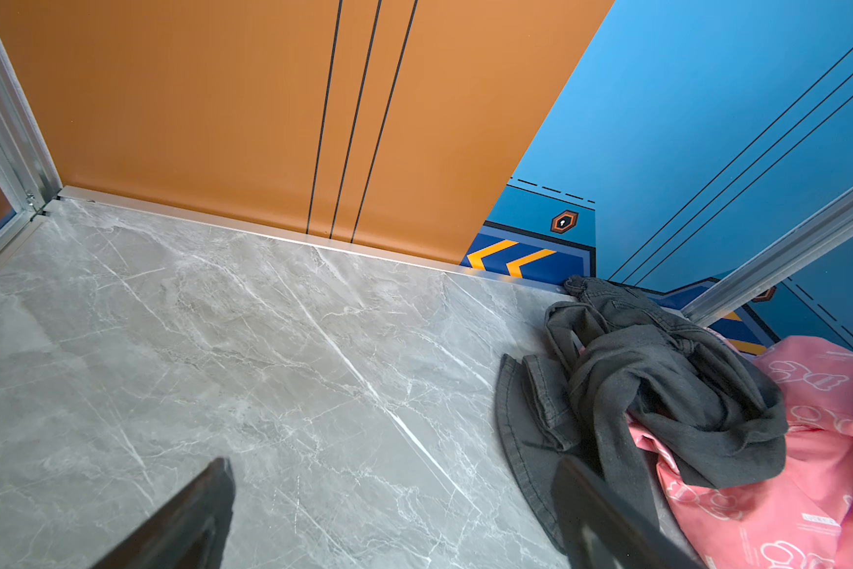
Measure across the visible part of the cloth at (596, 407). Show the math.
Actual size ≈ 31.1 cm
Opposite edges: (503, 446), (733, 352)
Apparent size = √((733 − 503)² + (446 − 352)²) = 248 px
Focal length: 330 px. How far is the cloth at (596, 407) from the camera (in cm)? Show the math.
Depth = focal length × actual size / apparent size = 330 × 31.1 / 248 = 41.4 cm
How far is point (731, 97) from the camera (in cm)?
43.0
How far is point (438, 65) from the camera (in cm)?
37.8
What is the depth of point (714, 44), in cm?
38.5
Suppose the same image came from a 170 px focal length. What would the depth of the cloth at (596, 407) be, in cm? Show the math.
Depth = focal length × actual size / apparent size = 170 × 31.1 / 248 = 21.3 cm
